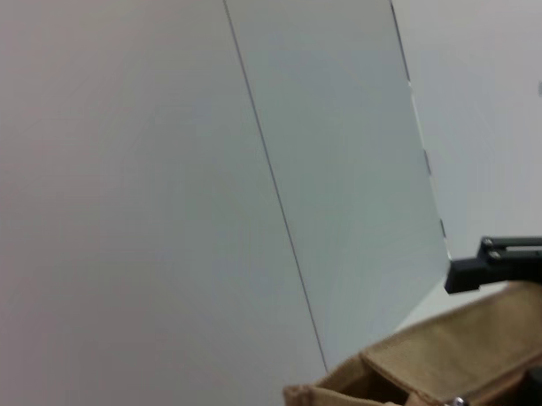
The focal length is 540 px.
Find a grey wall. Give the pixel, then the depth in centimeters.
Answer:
(250,171), 57.2 centimeters

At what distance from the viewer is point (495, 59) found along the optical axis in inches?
31.45

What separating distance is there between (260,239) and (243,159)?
0.087 m

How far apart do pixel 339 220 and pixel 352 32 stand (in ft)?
0.894

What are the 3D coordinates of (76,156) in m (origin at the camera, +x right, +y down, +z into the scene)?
(-0.151, -0.037, 0.421)

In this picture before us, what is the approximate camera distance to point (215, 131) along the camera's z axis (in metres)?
0.539

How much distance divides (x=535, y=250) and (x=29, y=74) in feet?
1.186

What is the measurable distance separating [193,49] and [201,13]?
0.042 m

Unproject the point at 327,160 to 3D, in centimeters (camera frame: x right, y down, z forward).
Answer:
(7.1, -5.4, 68.7)

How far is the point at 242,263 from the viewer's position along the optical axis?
54.9 centimetres

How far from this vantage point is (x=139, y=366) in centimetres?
44.4

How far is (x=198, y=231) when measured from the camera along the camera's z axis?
1.667 ft

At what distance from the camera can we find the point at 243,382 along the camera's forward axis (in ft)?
1.743

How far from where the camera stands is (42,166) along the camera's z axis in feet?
1.309

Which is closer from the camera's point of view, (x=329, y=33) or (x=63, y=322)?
(x=63, y=322)

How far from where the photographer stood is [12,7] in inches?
15.45

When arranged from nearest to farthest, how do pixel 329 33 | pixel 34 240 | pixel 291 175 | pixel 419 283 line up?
1. pixel 34 240
2. pixel 291 175
3. pixel 329 33
4. pixel 419 283

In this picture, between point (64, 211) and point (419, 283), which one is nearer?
point (64, 211)
